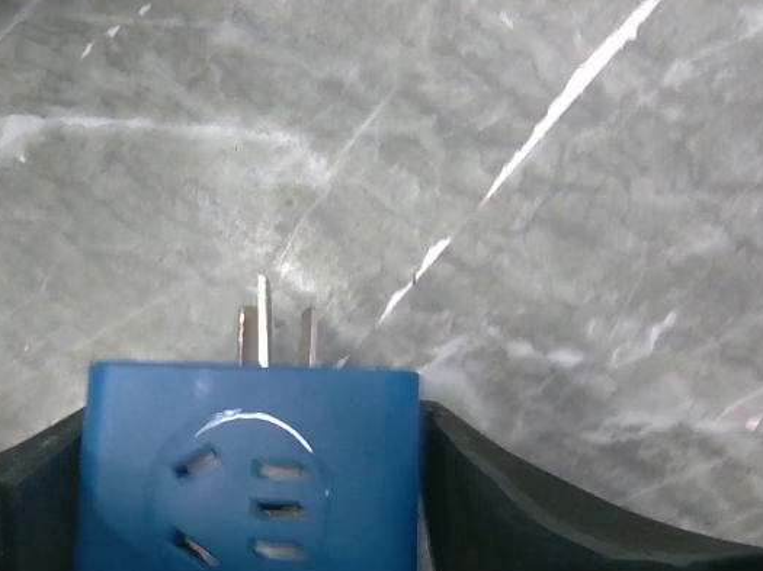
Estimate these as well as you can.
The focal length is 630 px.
Question: In 3D, how far are the fingertips from the blue plug?
Answer: 4.8 centimeters

